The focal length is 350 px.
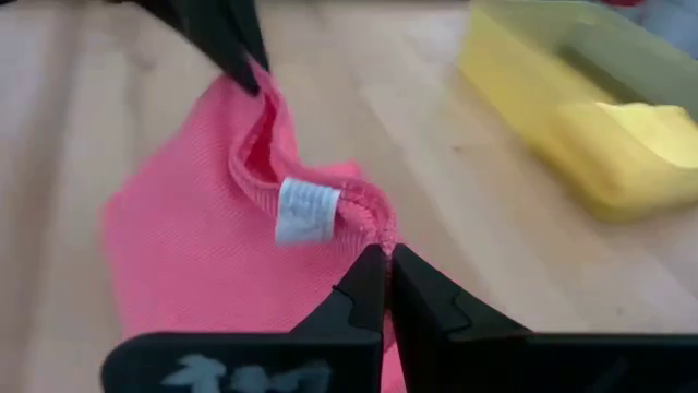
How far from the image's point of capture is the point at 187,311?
6.42 inches

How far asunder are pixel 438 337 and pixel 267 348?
0.118 ft

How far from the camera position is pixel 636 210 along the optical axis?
25.9 centimetres

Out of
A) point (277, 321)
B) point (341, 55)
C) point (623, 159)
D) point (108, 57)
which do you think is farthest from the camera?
point (341, 55)

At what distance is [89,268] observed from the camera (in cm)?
18.7

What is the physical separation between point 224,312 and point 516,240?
7.65 inches

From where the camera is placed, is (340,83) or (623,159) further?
(340,83)

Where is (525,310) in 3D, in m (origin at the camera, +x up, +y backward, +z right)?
(-0.068, -0.212, 0.105)

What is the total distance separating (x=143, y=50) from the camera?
32.6 centimetres

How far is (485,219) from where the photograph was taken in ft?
0.83

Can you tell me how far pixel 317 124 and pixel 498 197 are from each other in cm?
15.5

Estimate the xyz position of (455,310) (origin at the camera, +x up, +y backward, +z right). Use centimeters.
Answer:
(-2.1, -6.5, 1.9)

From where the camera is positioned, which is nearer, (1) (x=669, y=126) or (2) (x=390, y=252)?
(2) (x=390, y=252)

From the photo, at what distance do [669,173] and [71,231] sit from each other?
0.38 m

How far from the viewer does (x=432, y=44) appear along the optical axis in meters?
0.43

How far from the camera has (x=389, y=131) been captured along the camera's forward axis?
30.4cm

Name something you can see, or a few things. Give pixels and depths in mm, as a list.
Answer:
- white label (305, 207): 112 mm

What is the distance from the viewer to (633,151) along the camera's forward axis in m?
0.24
